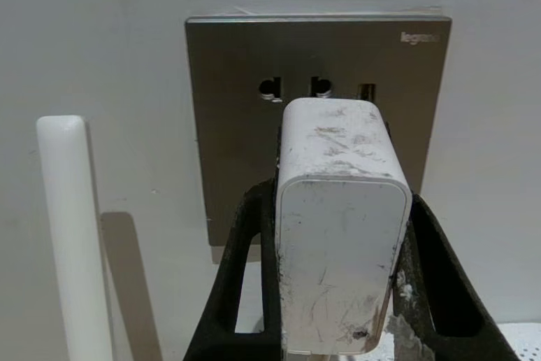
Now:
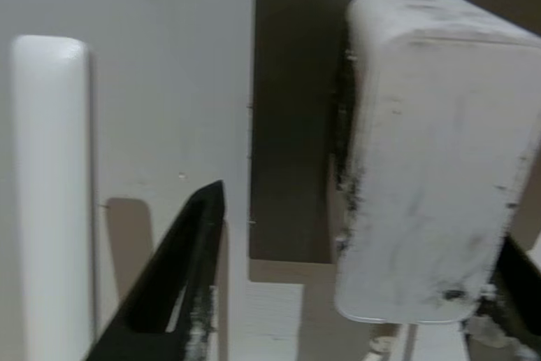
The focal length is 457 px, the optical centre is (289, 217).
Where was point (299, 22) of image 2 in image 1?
[224, 77]
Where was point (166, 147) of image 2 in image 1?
[139, 171]
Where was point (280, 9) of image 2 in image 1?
[209, 70]
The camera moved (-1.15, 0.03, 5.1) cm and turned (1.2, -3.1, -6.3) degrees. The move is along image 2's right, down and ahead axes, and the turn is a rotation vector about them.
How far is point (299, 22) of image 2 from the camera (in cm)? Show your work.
In image 1: (224, 77)
Lens distortion: small
With the camera's turn undone = (224, 77) rotated by (-1.2, 3.1, 6.3) degrees = (264, 83)
Parallax in y = 83 - 22 = 61 px
Pixels from centre = 83 - 217 = -134 px
Depth = (focal length * move down - pixels from centre * move ahead) / parallax = (457 * 0.03 - (-134) * 5.1) / 61 = (13.71 - (-683.4)) / 61 = 697.11 / 61 = 11.4 cm
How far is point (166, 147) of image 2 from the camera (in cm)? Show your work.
In image 1: (139, 171)
Lens distortion: small
With the camera's turn undone = (139, 171) rotated by (-1.2, 3.1, 6.3) degrees = (171, 167)
Parallax in y = 167 - 147 = 20 px
Pixels from centre = 167 - 217 = -50 px
Depth = (focal length * move down - pixels from centre * move ahead) / parallax = (457 * 0.03 - (-50) * 5.1) / 20 = (13.71 - (-255)) / 20 = 268.71 / 20 = 13.4 cm
